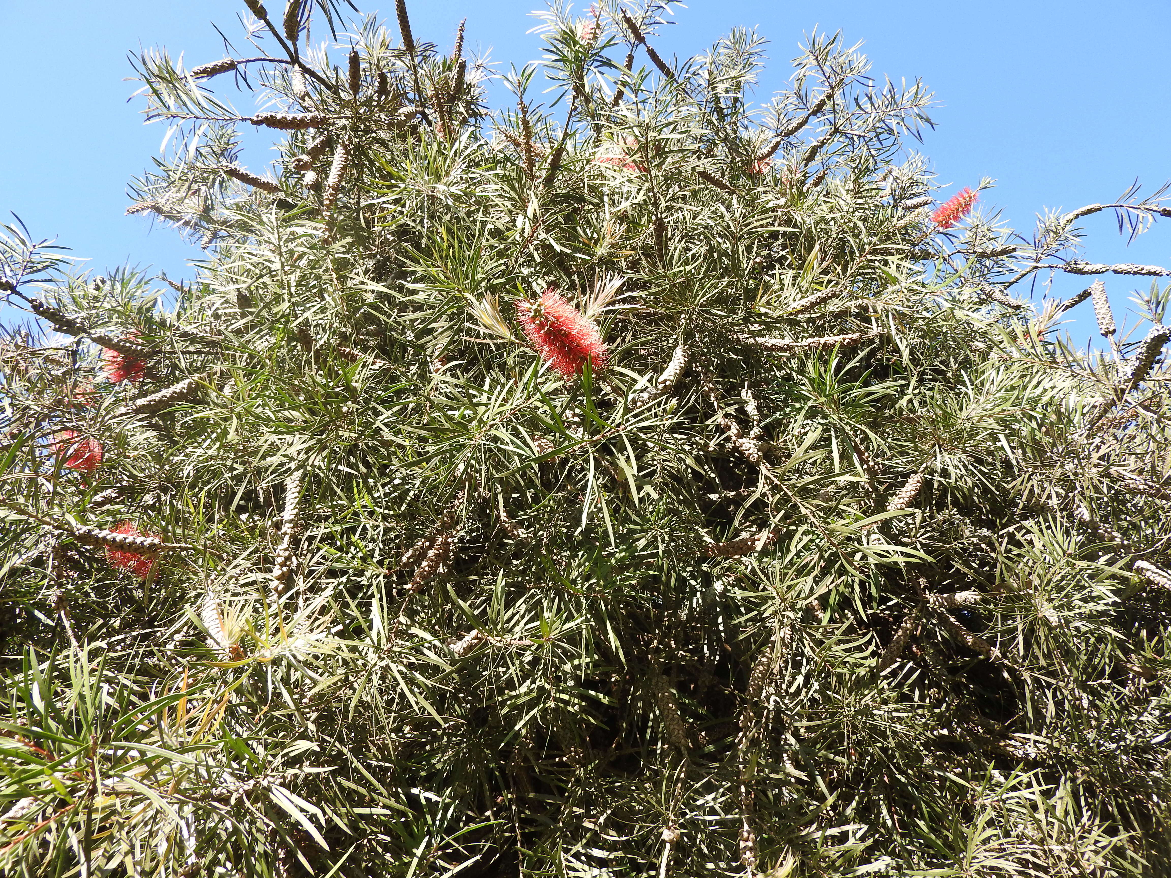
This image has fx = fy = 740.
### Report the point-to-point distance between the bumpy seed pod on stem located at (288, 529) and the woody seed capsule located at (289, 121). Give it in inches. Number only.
17.2

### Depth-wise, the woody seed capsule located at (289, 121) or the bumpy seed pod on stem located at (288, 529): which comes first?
bumpy seed pod on stem

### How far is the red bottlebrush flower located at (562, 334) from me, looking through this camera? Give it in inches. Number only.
23.5

